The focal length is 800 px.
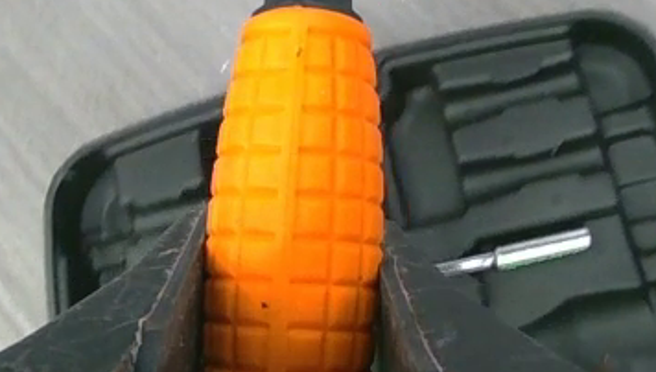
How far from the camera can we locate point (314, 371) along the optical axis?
11.1 centimetres

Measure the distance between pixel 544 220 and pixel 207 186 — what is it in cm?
13.3

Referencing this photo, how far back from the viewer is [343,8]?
0.12 m

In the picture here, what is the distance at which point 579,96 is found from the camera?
298mm

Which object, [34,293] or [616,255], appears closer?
[616,255]

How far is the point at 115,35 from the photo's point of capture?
374 mm

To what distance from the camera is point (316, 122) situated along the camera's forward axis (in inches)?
4.51

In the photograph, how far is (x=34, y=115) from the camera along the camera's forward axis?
376 millimetres

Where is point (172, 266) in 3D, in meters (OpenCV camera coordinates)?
(-0.022, 0.011, 0.112)

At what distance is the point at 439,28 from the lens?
33.9 cm

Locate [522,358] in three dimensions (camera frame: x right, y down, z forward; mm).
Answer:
(19, 17, 81)

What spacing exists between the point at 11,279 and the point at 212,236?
277 millimetres

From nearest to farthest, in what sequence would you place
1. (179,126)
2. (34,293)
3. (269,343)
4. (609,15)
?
(269,343) < (609,15) < (179,126) < (34,293)

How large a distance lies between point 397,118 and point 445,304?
22.2 centimetres

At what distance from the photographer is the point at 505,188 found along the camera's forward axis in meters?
0.30

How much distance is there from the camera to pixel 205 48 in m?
0.36

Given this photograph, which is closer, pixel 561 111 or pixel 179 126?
pixel 561 111

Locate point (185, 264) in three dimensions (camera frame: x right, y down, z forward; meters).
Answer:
(-0.021, 0.011, 0.115)

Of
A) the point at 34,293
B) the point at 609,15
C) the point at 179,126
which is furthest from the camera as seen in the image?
the point at 34,293

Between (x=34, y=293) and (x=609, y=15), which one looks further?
(x=34, y=293)

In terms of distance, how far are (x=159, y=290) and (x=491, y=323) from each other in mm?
42

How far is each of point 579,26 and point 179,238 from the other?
8.60 inches

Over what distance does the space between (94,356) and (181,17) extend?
30.7 cm
